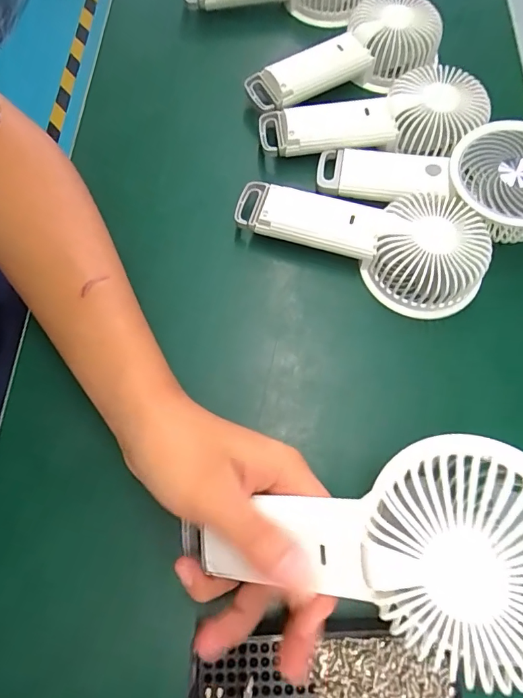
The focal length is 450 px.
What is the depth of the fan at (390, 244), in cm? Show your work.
Endpoints: (235, 223), (492, 242)
Actual size: about 19.0 cm
Apparent size = sqrt((492 - 235)^2 + (242 - 223)^2) = 258 px
Distance from the camera = focal length * actual size / apparent size = 450 * 19.0 / 258 = 33.1 cm
